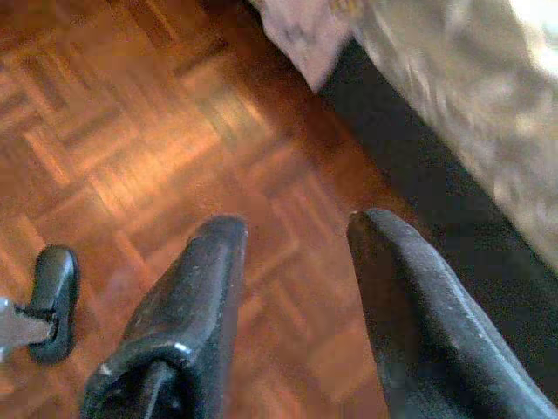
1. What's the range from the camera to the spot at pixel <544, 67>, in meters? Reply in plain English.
The spot at pixel <544, 67> sits about 0.344 m away.
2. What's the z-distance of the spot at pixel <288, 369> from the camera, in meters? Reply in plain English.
About 0.684 m from the camera.
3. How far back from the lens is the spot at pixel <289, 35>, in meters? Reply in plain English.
The depth is 0.619 m.
